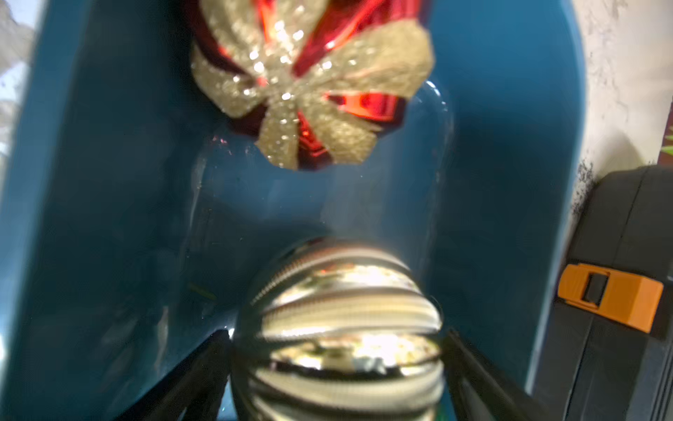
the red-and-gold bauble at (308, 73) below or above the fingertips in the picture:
above
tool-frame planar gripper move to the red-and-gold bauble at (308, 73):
left by 0.3 inches and up by 3.5 inches
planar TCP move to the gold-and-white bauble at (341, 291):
right by 0.1 inches and up by 1.5 inches
